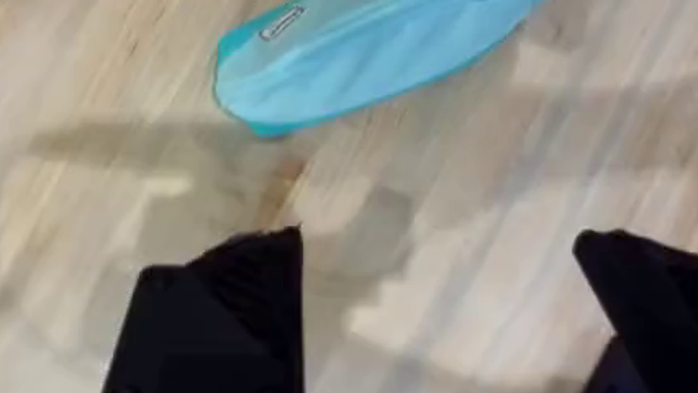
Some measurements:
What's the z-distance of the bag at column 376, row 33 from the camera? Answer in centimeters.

35.5 cm

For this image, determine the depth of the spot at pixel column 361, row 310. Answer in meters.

0.448 m

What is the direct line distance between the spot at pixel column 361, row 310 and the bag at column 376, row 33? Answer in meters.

0.204 m

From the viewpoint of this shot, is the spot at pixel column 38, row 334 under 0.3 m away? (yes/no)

no

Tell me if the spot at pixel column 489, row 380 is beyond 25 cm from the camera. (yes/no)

yes

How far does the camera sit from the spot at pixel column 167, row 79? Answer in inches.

16.1 in

